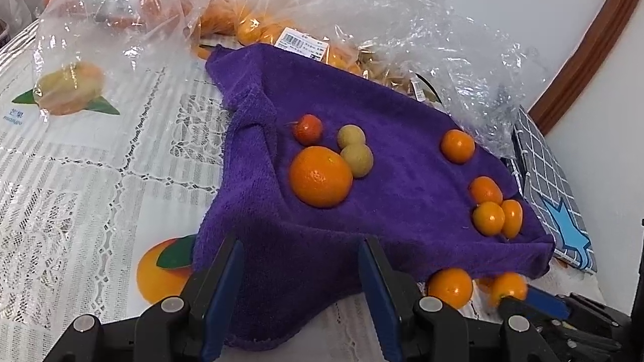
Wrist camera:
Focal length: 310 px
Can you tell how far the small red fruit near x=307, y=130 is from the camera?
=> 0.233 meters
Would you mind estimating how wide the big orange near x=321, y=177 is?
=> 0.040 meters
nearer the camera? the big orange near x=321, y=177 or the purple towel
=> the big orange
